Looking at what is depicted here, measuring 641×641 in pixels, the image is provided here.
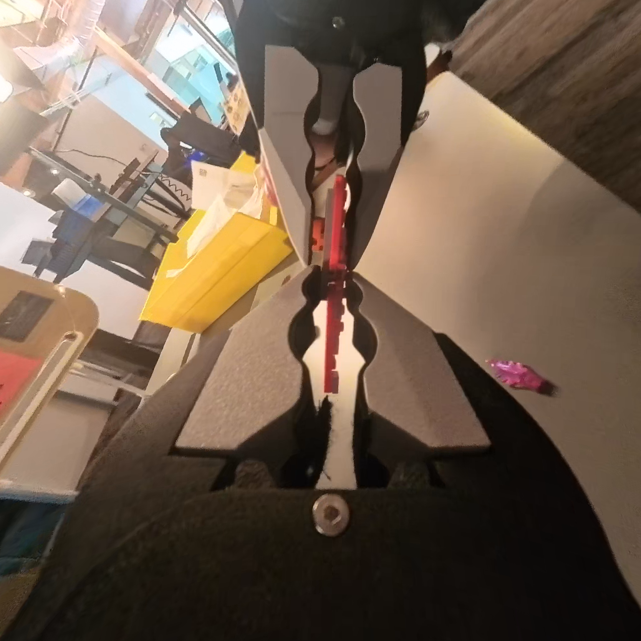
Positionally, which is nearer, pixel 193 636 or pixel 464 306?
pixel 193 636

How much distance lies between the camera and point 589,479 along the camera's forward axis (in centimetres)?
12.6

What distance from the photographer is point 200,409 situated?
2.92 inches

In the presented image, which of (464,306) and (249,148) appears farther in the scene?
(249,148)

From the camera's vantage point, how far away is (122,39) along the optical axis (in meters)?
4.884

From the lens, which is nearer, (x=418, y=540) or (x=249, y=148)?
(x=418, y=540)

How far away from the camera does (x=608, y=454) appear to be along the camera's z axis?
0.124 meters

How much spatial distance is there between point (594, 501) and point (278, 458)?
13.5 centimetres

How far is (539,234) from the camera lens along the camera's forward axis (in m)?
0.188

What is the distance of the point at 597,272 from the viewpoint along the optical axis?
0.508 feet

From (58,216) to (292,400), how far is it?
2.717 meters

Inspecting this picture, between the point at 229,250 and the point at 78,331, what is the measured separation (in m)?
0.230

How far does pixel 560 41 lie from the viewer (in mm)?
1192

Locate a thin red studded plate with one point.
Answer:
(333, 330)

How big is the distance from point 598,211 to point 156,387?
2.286 feet

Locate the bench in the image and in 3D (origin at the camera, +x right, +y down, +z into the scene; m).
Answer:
(525, 254), at (0.132, -0.043, 0.189)

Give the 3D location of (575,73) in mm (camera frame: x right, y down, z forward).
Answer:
(965, -938, 1067)

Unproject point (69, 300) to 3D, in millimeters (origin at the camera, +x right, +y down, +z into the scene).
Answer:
(-364, -32, 470)

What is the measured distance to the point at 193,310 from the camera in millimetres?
533
